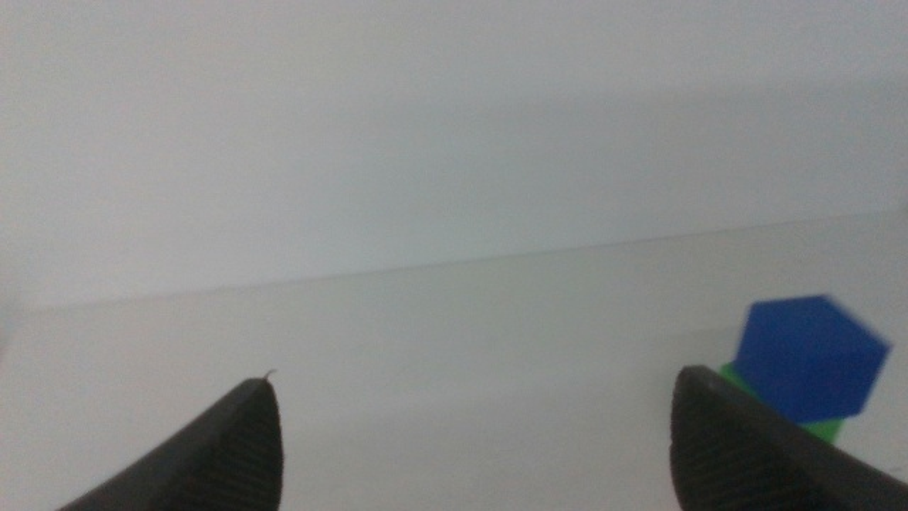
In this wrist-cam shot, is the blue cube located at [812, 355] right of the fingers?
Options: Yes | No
Yes

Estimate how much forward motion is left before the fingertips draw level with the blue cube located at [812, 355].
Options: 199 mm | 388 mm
199 mm

